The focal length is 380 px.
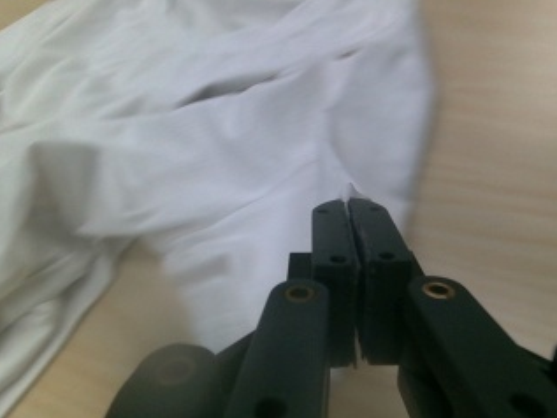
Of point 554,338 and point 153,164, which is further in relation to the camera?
point 153,164

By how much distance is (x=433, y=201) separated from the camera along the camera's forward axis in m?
0.17

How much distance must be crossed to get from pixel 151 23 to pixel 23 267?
0.22m

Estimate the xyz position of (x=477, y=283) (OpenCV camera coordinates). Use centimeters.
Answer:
(8.2, 3.1, 15.1)

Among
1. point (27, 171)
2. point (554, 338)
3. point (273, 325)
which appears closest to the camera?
point (273, 325)

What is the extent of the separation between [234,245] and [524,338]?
0.13 m

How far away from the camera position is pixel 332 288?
3.15 inches

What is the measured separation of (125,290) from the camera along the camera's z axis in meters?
0.19

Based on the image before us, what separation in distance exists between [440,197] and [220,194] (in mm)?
108

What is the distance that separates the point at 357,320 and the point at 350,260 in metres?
0.01

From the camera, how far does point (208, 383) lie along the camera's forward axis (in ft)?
0.18

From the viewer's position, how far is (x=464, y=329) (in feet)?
0.19

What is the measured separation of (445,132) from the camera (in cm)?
19.3

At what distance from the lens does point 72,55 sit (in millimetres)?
307

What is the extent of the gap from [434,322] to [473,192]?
0.13m

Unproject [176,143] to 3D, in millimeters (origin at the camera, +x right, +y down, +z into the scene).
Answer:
(-54, -35, 209)

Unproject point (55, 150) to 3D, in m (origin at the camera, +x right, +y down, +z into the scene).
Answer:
(-0.105, -0.028, 0.190)

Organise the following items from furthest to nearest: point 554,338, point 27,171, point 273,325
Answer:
point 27,171 > point 554,338 > point 273,325

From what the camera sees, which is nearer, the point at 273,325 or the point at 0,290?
the point at 273,325

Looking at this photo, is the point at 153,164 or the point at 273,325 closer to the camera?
the point at 273,325

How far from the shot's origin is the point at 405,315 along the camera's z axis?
0.07 meters

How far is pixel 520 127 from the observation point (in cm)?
18.4
